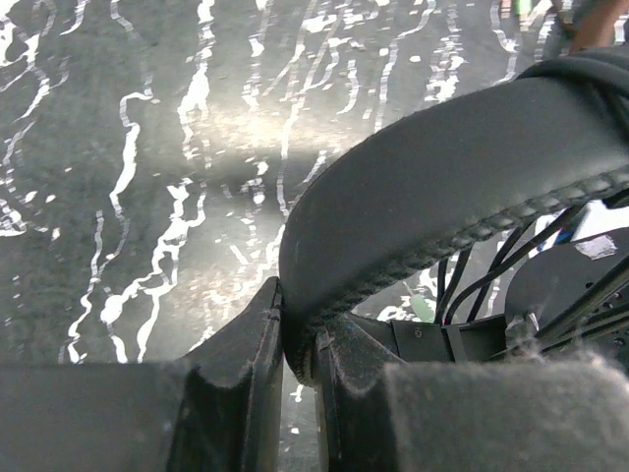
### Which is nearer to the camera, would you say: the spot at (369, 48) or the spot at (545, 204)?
The spot at (545, 204).

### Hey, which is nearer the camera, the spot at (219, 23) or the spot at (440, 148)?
The spot at (440, 148).

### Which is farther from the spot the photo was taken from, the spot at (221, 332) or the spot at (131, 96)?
The spot at (131, 96).

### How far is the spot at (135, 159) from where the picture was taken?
28.6 centimetres.

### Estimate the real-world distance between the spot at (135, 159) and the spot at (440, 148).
25.1 centimetres.

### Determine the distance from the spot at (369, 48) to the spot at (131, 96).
17.5 centimetres.

